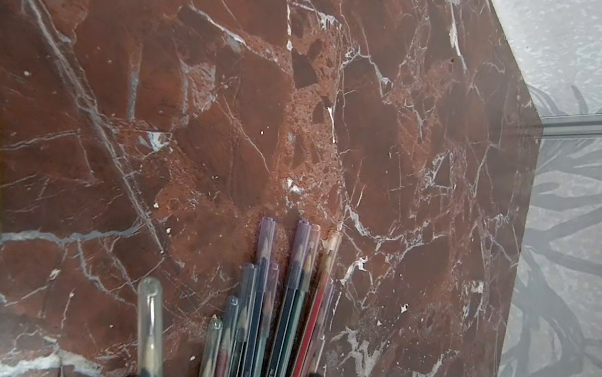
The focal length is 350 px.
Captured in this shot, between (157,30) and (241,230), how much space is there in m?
0.121

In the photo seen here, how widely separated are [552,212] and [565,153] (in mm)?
114

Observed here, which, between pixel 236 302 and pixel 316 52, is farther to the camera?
pixel 316 52

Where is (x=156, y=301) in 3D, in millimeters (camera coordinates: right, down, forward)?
(-78, 57, 178)

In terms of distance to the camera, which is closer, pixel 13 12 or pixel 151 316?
pixel 13 12

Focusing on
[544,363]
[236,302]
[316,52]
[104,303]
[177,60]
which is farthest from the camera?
[544,363]

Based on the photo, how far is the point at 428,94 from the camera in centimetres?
41.8

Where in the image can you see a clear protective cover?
[151,341]

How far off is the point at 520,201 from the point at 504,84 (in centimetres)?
21.7

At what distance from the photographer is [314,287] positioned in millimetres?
285

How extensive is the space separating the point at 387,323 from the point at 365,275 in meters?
0.071

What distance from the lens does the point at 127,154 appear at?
164mm

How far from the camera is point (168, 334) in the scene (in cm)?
18.8

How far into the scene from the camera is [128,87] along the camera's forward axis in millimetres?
162

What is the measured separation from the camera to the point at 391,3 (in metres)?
0.347

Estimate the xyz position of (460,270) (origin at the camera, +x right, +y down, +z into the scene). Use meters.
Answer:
(0.203, 0.103, 0.528)

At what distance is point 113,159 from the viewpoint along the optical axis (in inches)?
6.24

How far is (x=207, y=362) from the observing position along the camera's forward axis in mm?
204
